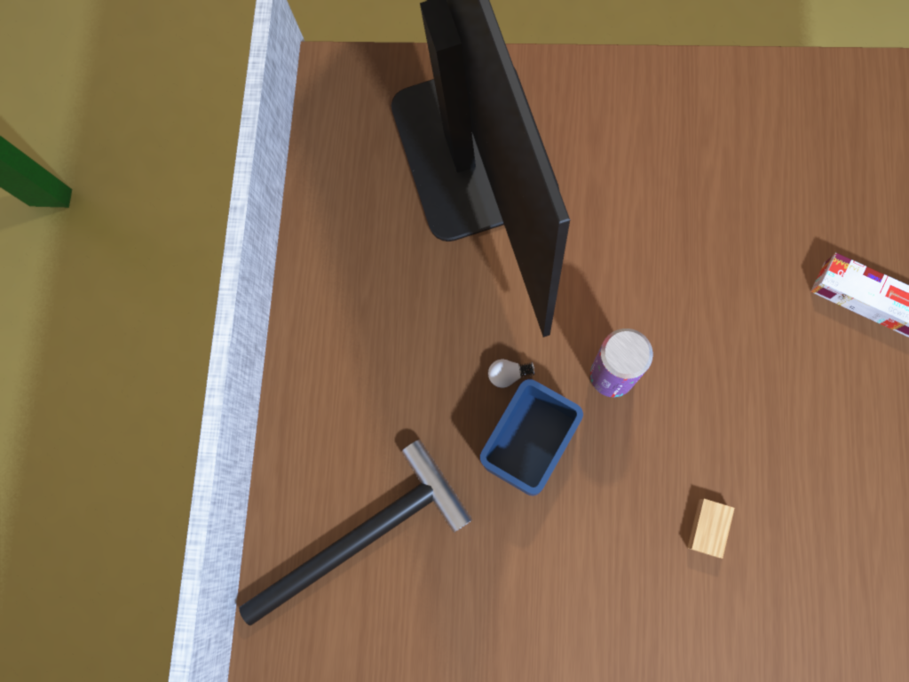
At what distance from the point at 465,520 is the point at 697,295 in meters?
0.39

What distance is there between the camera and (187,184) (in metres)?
2.04

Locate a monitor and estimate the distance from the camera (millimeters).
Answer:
(501, 139), 706 millimeters

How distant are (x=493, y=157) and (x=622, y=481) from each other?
39.8 cm

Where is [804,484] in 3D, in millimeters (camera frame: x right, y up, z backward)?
(397, -163, -914)

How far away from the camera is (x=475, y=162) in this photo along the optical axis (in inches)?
39.65

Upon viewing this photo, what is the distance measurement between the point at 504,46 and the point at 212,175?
1620mm

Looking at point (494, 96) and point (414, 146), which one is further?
point (414, 146)

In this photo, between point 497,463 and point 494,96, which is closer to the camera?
point 494,96

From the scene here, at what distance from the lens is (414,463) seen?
3.045 ft

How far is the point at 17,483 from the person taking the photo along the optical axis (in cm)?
190.8

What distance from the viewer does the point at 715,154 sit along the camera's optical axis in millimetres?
1008

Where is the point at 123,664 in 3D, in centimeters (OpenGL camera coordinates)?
(-73.8, -72.3, -179.8)

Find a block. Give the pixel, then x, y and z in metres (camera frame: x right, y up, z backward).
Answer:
(710, 527), at (0.282, -0.206, -0.887)

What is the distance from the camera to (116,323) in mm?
1977

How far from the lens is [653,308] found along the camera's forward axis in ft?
3.19

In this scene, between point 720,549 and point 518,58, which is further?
point 518,58

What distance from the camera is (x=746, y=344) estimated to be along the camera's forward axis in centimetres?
95.4

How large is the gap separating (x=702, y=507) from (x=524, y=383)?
0.791ft
